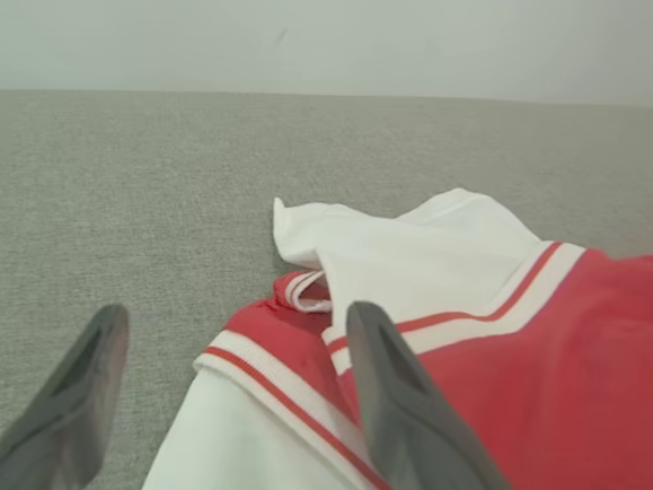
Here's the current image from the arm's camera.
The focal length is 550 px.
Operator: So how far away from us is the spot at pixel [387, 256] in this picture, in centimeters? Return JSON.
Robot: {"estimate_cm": 25.1}
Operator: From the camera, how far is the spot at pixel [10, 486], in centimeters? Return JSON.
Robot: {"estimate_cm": 6.1}
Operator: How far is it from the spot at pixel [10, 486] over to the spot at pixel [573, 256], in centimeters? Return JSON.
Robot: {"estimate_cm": 25.2}
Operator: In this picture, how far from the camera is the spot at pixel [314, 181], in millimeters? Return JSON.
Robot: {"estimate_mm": 310}
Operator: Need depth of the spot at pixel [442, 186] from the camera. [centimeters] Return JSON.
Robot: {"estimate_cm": 33.6}
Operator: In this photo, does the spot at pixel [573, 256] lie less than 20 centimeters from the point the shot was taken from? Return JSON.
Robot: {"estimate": false}
